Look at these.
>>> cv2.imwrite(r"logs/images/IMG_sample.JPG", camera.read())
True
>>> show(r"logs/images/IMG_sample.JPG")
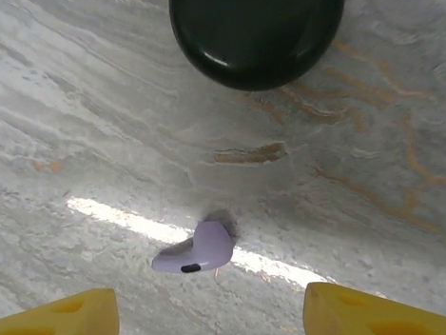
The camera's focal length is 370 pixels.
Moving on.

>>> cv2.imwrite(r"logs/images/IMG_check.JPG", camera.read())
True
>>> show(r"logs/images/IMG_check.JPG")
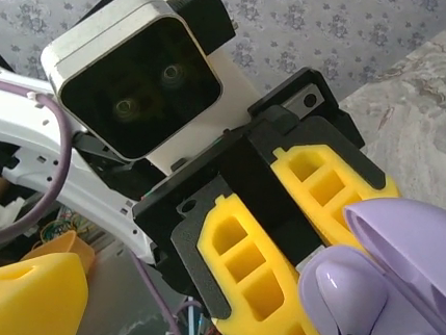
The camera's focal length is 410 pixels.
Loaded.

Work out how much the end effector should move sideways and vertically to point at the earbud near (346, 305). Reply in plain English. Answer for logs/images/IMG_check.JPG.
About 0.013 m to the right and 0.002 m down.
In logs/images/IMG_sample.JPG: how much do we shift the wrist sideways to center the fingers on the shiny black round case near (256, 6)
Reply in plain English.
Maybe 0.012 m to the right.
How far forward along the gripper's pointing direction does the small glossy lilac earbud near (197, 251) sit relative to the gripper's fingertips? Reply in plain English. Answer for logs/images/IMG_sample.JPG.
0.032 m.
